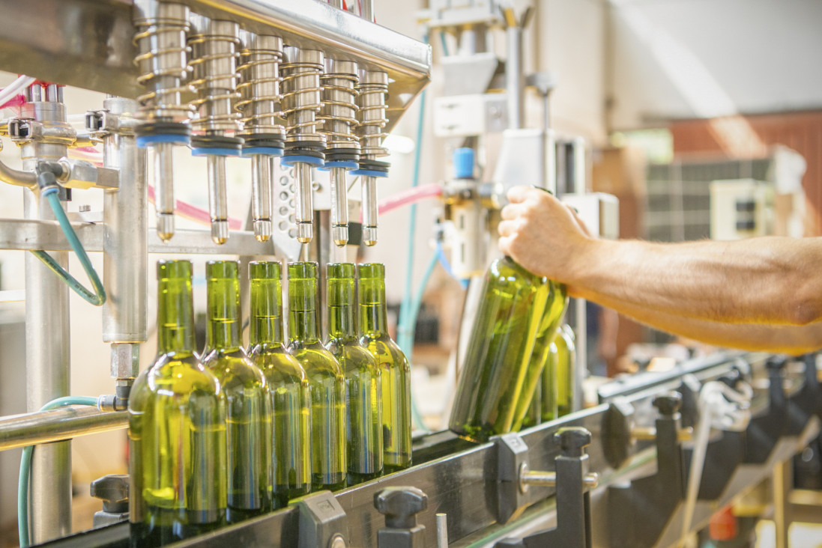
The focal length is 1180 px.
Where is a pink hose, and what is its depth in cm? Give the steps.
Pixel: (195, 212)
Endpoints: (149, 195), (240, 227)
Span in the image = √((240 − 149)² + (227 − 195)²) = 96 px
True span ≈ 15.1 cm
Depth = focal length × true span ÷ span in the image = 1180 × 15.1 ÷ 96 = 185.6 cm
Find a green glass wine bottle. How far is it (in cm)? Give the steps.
Pixel: (237, 396)
Endpoints: (218, 260), (255, 514)
Span in the image = √((255 − 218)² + (514 − 260)²) = 257 px
True span ≈ 28.2 cm
Depth = focal length × true span ÷ span in the image = 1180 × 28.2 ÷ 257 = 129.5 cm
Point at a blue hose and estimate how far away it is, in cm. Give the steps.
Pixel: (77, 250)
Endpoints: (44, 191), (95, 305)
Span in the image = √((95 − 44)² + (305 − 191)²) = 125 px
True span ≈ 15.0 cm
Depth = focal length × true span ÷ span in the image = 1180 × 15.0 ÷ 125 = 141.6 cm
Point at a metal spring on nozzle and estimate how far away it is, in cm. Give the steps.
Pixel: (163, 64)
Endpoints: (162, 119), (164, 2)
Span in the image = √((164 − 162)² + (119 − 2)²) = 117 px
True span ≈ 12.2 cm
Depth = focal length × true span ÷ span in the image = 1180 × 12.2 ÷ 117 = 123.0 cm
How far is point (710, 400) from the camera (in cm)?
241.5
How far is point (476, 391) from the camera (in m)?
1.70
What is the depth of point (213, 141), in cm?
127.0
